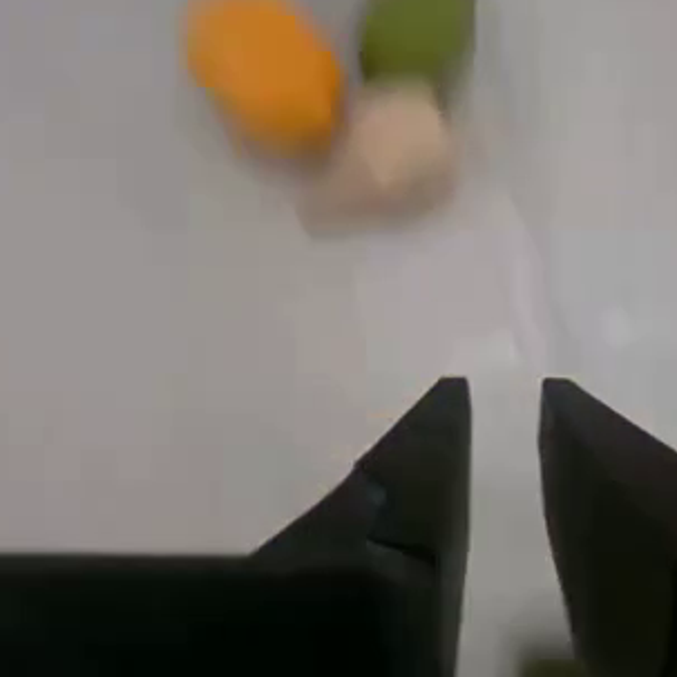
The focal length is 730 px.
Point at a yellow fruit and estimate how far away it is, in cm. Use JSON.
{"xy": [255, 50], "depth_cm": 25.4}
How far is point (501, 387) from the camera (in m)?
0.275
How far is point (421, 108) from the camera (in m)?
0.261
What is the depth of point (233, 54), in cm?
25.3
